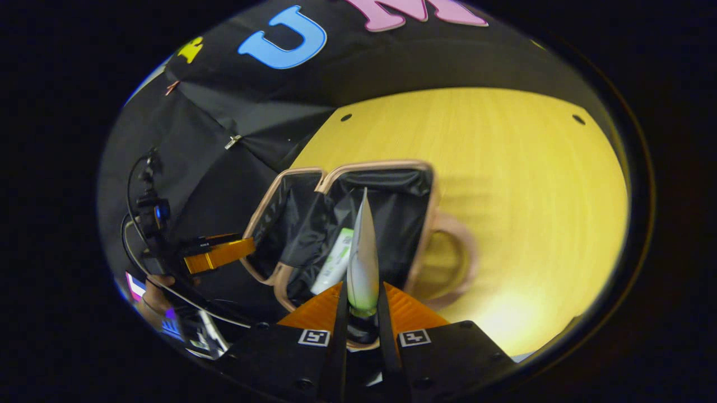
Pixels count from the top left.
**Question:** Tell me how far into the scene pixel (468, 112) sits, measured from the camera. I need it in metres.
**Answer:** about 0.360m

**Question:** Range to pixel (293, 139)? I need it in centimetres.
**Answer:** about 81.7cm

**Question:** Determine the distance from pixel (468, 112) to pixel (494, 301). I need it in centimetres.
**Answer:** about 50.1cm

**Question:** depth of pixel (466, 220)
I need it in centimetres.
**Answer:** about 25.3cm

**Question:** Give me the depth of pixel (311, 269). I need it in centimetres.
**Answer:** about 31.2cm

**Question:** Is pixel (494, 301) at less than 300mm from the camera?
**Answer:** yes

